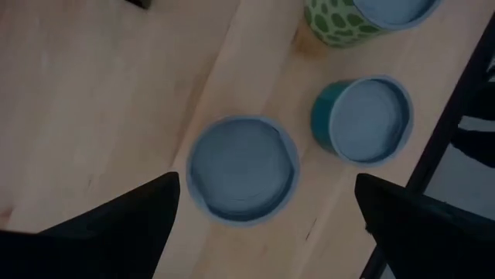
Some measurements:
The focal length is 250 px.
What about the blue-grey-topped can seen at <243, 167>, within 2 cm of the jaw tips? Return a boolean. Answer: false
